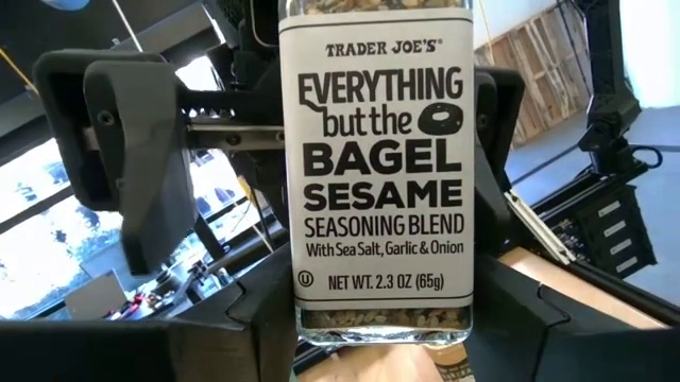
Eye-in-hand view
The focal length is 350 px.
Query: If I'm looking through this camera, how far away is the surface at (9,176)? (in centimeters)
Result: 286.8 cm
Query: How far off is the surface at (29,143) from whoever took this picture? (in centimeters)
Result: 283.8 cm
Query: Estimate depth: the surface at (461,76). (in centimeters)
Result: 7.5 cm
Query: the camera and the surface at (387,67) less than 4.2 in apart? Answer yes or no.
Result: yes
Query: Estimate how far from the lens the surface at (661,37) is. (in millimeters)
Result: 2474 mm
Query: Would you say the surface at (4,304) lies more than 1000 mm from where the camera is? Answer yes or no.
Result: yes
